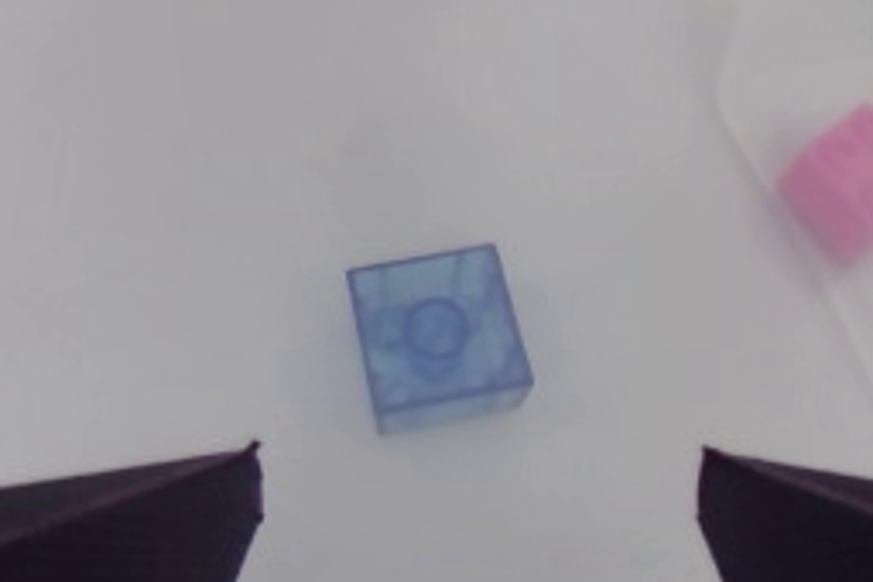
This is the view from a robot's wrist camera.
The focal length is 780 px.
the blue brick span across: 3.1 centimeters
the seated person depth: not in view
